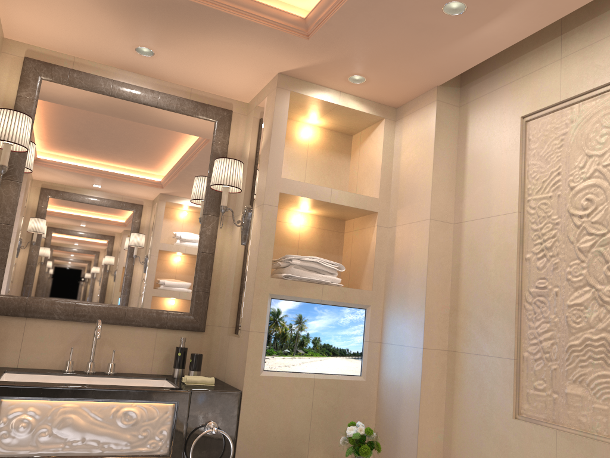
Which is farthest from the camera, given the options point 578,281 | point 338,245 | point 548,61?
point 338,245

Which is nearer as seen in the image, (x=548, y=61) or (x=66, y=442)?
(x=66, y=442)

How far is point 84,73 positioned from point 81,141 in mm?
376

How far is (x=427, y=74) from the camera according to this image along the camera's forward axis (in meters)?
2.68

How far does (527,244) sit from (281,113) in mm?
1379

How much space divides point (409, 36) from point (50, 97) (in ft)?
6.08

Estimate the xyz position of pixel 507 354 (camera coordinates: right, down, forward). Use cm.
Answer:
(87, 54, 227)

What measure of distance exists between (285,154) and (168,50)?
89cm

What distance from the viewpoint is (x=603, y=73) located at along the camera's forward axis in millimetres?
2061

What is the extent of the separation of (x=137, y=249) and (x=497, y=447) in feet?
6.59

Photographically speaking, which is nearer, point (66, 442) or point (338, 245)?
point (66, 442)

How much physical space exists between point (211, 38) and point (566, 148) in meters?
1.68

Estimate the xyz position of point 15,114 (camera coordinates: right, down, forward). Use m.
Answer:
(-1.32, -0.52, 2.41)

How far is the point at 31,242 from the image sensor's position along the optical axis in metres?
2.65

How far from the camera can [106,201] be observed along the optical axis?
2.83m

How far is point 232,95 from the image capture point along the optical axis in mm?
3173

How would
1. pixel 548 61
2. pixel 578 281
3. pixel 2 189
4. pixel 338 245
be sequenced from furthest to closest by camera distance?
pixel 338 245 → pixel 2 189 → pixel 548 61 → pixel 578 281

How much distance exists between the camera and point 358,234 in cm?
314

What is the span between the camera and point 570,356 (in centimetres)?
202

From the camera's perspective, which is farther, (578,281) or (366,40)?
(366,40)

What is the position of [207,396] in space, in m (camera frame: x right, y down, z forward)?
(-0.45, 0.78, 2.46)

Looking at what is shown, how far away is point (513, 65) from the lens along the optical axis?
2.52 m

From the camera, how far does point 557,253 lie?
215cm
